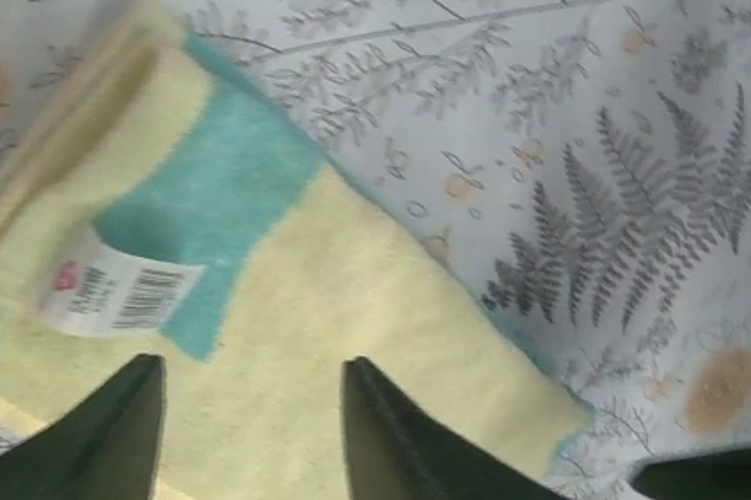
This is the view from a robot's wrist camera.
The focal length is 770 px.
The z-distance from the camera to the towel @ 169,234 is 0.222 meters.
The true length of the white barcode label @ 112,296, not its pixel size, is 0.036 meters.
